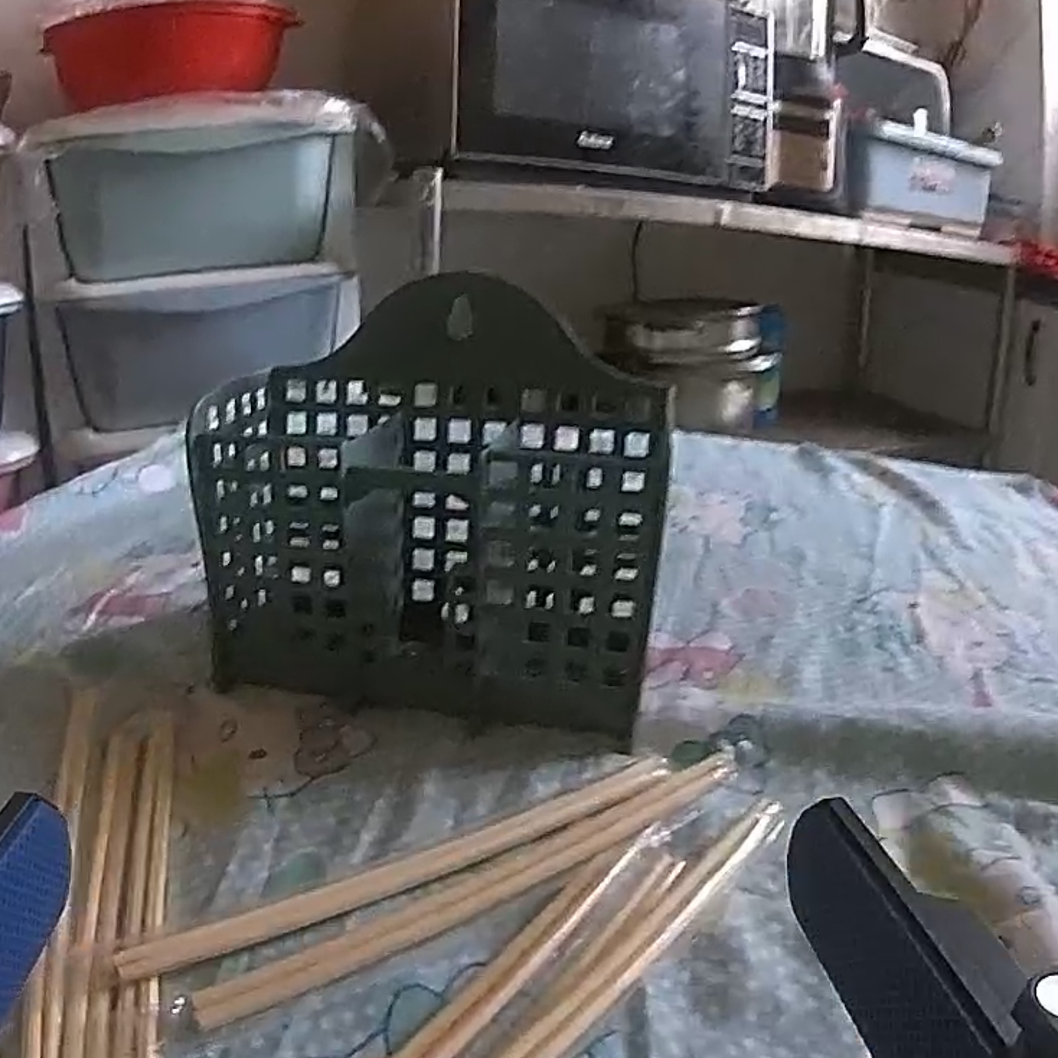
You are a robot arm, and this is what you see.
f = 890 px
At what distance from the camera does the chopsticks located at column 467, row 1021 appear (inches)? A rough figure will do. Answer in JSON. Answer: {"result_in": 8}
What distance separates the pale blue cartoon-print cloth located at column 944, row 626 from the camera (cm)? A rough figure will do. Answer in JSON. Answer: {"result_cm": 39}
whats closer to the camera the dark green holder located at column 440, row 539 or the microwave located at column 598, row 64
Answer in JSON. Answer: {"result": "dark green holder"}
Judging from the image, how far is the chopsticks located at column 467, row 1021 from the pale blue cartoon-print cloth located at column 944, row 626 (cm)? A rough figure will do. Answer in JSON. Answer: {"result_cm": 33}
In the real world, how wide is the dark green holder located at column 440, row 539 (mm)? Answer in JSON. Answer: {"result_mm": 173}
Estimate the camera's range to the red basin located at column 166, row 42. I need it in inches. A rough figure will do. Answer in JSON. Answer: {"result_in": 29}
